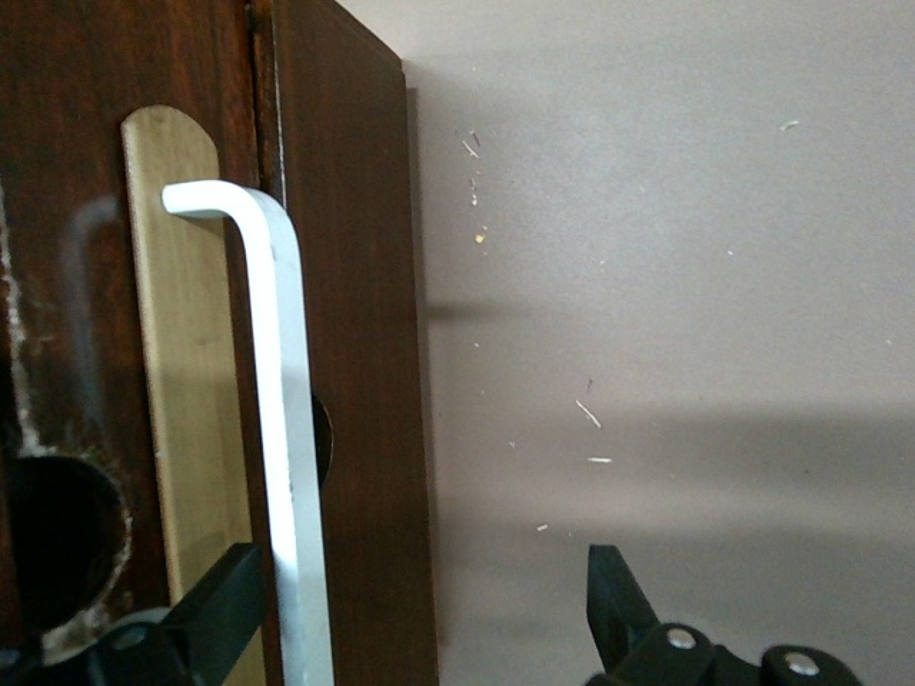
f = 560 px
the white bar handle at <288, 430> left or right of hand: left
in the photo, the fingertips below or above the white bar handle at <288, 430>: below
